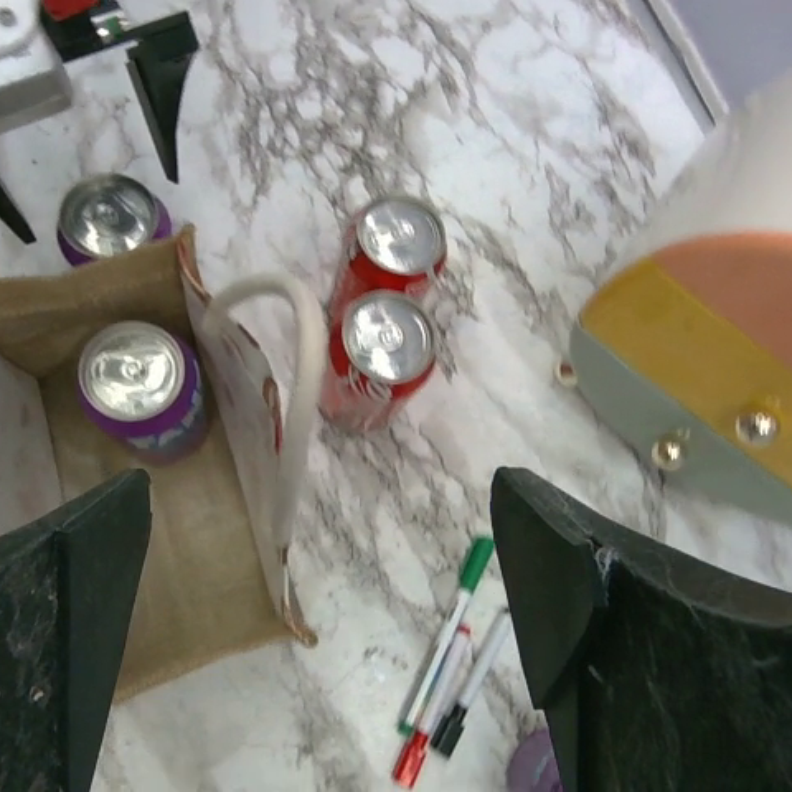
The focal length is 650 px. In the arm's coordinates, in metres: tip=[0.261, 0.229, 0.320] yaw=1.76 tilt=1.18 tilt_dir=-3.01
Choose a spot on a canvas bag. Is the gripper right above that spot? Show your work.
Canvas bag: pixel (20, 449)
Where the gripper would land: (288, 532)
Gap right in the image ≈ -0.152 m
Gap up in the image ≈ 0.059 m
Image right, in the arm's axes = (cos(yaw), sin(yaw)) = (cos(1.76), sin(1.76)) = (-0.188, 0.982)
Image up, in the arm's axes = (-sin(yaw), cos(yaw)) = (-0.982, -0.188)
Move = gap right × image right + gap up × image up = -0.152 × (-0.188, 0.982) + 0.059 × (-0.982, -0.188) = (-0.029, -0.160) m
Target = tip + move = (0.261, 0.229) + (-0.029, -0.160) = (0.232, 0.069) m
Distance to move = √((-0.029)² + (-0.160)²) = 0.163 m
Lined up (within 0.02 m)? 0.163 ≥ 0.02, so no
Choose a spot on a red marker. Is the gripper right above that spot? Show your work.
Red marker: pixel (411, 758)
Where the gripper would land: (288, 532)
Gap right in the image ≈ 0.091 m
Gap up in the image ≈ -0.125 m
Image right, in the arm's axes = (cos(yaw), sin(yaw)) = (cos(1.76), sin(1.76)) = (-0.188, 0.982)
Image up, in the arm's axes = (-sin(yaw), cos(yaw)) = (-0.982, -0.188)
Move = gap right × image right + gap up × image up = 0.091 × (-0.188, 0.982) + (-0.125) × (-0.982, -0.188) = (0.106, 0.113) m
Target = tip + move = (0.261, 0.229) + (0.106, 0.113) = (0.367, 0.342) m
Distance to move = √(0.106² + 0.113²) = 0.155 m
Lined up (within 0.02 m)? 0.155 ≥ 0.02, so no
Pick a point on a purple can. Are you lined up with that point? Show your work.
Purple can: pixel (137, 372)
Where the gripper would land: (288, 532)
Gap right in the image ≈ -0.077 m
Gap up in the image ≈ 0.088 m
Image right, in the arm's axes = (cos(yaw), sin(yaw)) = (cos(1.76), sin(1.76)) = (-0.188, 0.982)
Image up, in the arm's axes = (-sin(yaw), cos(yaw)) = (-0.982, -0.188)
Move = gap right × image right + gap up × image up = -0.077 × (-0.188, 0.982) + 0.088 × (-0.982, -0.188) = (-0.072, -0.092) m
Target = tip + move = (0.261, 0.229) + (-0.072, -0.092) = (0.189, 0.137) m
Distance to move = √((-0.072)² + (-0.092)²) = 0.117 m
Lined up (within 0.02 m)? 0.117 ≥ 0.02, so no
